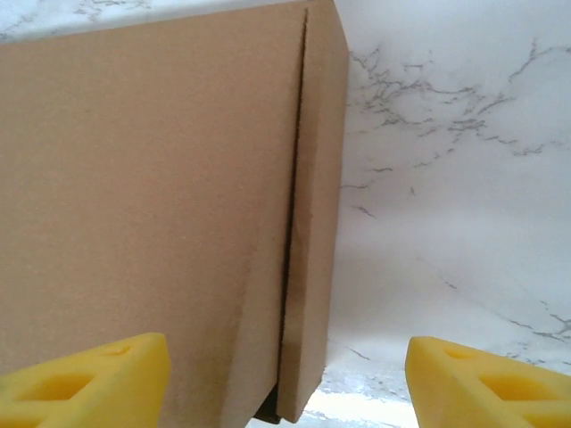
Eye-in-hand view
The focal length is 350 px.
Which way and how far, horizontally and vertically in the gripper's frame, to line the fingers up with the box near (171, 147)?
It's 4.7 centimeters left and 3.8 centimeters up in the gripper's frame.
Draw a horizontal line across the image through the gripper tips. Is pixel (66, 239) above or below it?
Pixel (66, 239) appears above the gripper tips in the image.
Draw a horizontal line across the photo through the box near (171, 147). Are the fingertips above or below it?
In the photo, the fingertips are below the box near (171, 147).
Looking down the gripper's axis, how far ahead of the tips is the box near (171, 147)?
About 6.9 centimeters along the axis.
